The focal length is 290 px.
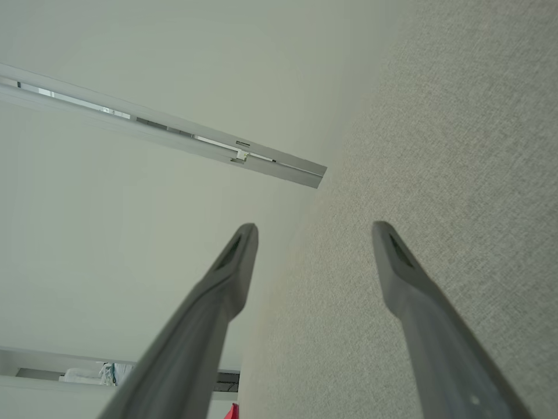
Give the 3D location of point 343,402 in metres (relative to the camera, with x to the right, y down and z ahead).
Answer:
(0.055, 0.165, 0.239)

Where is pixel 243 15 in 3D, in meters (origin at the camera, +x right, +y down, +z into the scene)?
(-0.073, -0.407, 0.603)

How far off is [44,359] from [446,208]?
163.9 centimetres

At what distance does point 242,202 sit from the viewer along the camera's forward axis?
0.853 meters

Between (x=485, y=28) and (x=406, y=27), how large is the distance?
0.142 metres

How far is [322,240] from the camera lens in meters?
0.362

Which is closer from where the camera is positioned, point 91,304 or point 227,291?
point 227,291

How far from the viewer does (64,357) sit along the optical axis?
1234 mm

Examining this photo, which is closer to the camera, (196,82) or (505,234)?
(505,234)

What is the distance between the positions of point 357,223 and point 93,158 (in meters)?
0.748

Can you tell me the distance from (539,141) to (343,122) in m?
0.630

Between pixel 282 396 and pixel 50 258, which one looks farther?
pixel 50 258

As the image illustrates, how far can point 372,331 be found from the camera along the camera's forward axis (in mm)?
221

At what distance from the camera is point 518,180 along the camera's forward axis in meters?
0.136

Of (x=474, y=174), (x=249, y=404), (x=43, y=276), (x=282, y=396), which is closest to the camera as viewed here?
(x=474, y=174)

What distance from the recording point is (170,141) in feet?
2.462

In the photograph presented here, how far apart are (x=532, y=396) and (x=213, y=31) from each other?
0.730m

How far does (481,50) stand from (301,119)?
56.2cm

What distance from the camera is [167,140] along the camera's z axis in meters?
0.749

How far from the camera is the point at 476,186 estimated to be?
0.159 m

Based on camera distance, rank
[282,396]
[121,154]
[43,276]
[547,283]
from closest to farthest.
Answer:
1. [547,283]
2. [282,396]
3. [121,154]
4. [43,276]

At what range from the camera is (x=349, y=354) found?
0.808 ft

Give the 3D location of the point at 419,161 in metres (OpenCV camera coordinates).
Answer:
(0.110, -0.037, 0.215)
